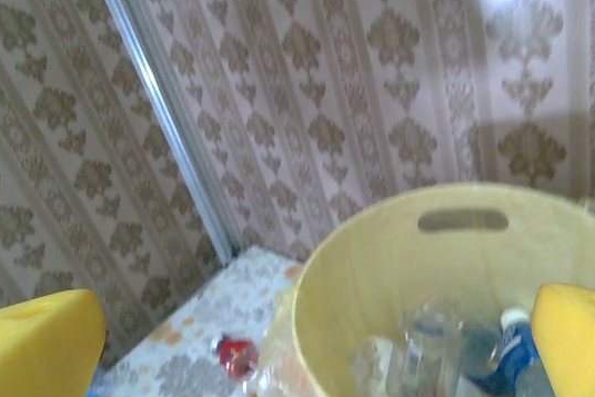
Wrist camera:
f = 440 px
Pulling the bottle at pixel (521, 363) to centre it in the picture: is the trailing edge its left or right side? Right
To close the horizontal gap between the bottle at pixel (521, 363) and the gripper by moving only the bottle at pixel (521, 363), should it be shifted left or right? Left
